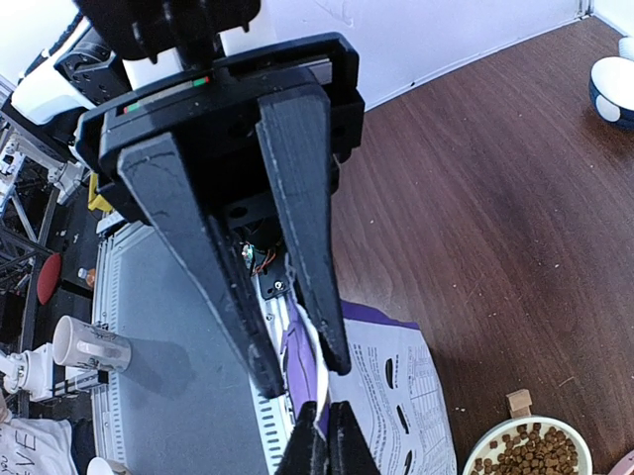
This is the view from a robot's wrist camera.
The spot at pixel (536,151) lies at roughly 38.1 cm from the camera.
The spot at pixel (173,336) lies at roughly 51.8 cm from the camera.
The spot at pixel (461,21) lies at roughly 48.2 cm from the camera.
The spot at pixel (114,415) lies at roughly 51.1 cm from the camera.
